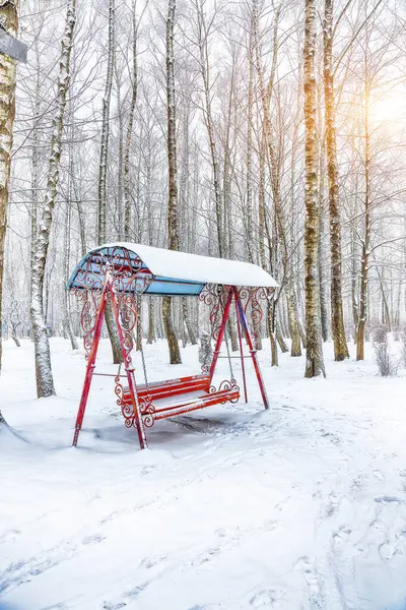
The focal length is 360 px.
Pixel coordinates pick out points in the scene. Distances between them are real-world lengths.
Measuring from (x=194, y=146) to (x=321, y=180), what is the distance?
1138 centimetres

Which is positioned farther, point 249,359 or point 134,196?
point 134,196

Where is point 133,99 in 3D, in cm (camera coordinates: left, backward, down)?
(239, -1230, -706)

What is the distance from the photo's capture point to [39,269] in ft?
20.2

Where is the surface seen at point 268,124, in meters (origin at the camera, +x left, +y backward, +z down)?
(-1.78, -9.71, -4.88)

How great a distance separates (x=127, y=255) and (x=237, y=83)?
13755 millimetres

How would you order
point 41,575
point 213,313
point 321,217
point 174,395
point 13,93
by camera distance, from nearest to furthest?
1. point 41,575
2. point 13,93
3. point 174,395
4. point 213,313
5. point 321,217

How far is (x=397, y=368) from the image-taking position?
26.8ft

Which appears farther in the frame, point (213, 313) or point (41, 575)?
point (213, 313)

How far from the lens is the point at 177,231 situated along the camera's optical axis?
35.9ft

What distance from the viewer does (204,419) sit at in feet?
18.8

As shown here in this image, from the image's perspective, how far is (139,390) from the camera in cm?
541

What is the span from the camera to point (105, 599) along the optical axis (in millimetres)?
1857

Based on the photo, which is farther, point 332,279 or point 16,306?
point 16,306

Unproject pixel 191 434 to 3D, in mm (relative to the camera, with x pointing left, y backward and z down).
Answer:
(161, -4930, 1781)

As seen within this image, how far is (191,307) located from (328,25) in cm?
1867

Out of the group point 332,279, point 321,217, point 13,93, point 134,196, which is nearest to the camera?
point 13,93

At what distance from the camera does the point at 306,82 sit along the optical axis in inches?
319

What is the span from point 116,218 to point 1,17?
671 inches

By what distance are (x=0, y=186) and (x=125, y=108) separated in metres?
17.4

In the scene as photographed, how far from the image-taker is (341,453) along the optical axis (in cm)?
387

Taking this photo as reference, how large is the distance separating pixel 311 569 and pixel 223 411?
4.13 meters

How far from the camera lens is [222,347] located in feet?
58.7
